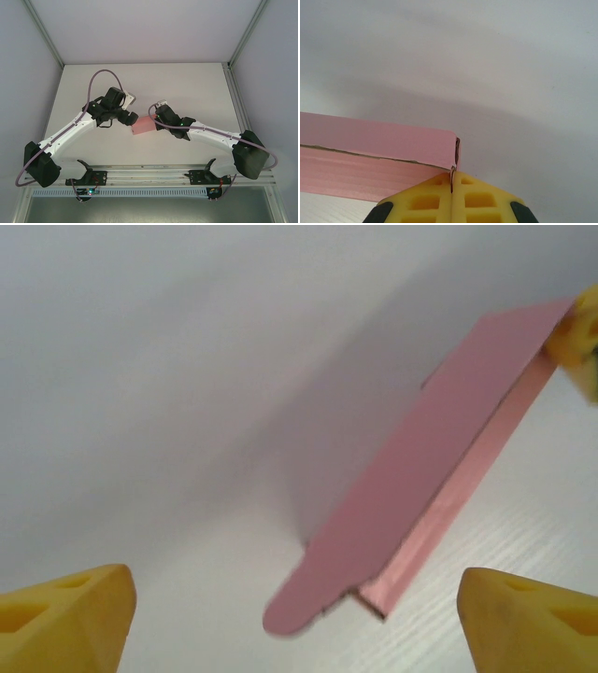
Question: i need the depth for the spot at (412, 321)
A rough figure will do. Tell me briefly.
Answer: Depth: 11 inches.

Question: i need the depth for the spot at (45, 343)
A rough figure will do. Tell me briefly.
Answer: Depth: 11 inches.

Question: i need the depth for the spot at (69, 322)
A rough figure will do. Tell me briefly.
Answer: Depth: 11 inches.

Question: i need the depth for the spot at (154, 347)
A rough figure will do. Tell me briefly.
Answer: Depth: 11 inches.

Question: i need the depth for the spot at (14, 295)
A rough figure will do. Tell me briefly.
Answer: Depth: 11 inches.

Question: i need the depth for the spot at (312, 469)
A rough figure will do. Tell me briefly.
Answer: Depth: 10 inches.

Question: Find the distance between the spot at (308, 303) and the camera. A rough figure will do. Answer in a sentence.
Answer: The depth is 11 inches.

